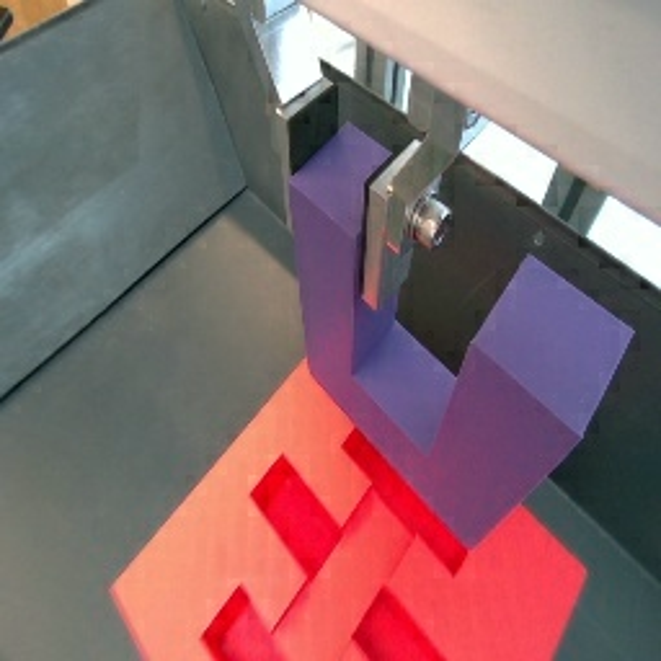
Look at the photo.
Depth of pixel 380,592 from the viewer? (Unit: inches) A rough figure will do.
Its depth is about 12 inches.
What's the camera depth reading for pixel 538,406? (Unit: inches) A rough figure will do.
It's 4 inches away.
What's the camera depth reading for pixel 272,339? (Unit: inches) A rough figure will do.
Close to 16 inches.
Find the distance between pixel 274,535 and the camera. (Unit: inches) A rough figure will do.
Around 11 inches.
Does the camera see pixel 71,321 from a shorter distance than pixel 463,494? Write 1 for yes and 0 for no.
0
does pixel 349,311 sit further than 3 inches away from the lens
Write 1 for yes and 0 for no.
1
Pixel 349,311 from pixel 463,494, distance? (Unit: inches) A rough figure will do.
About 3 inches, straight-line.
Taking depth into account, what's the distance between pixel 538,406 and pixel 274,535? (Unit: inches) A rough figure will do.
Just about 9 inches.
